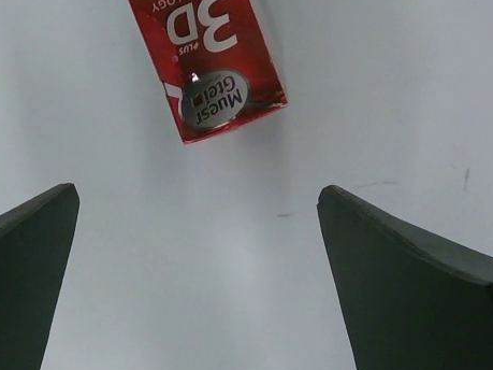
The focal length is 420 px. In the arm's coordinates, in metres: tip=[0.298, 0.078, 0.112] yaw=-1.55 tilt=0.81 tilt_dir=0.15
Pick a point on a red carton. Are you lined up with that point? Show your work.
Red carton: pixel (190, 4)
Spot straight below the gripper: (222, 158)
Error right in the picture ~ -0.012 m
Error up in the picture ~ 0.080 m
Picture right, in the arm's axes = (cos(yaw), sin(yaw)) = (cos(-1.55), sin(-1.55)) = (0.021, -1.000)
Picture up, in the arm's axes = (-sin(yaw), cos(yaw)) = (1.000, 0.021)
Move = error right * picture right + error up * picture up = -0.012 * (0.021, -1.000) + 0.080 * (1.000, 0.021) = (0.080, 0.014) m
New position = tip + move = (0.298, 0.078) + (0.080, 0.014) = (0.378, 0.092) m
Distance to move = sqrt(0.080**2 + 0.014**2) = 0.081 m
Lined up (within 0.02 m)? 0.081 >= 0.02, so no
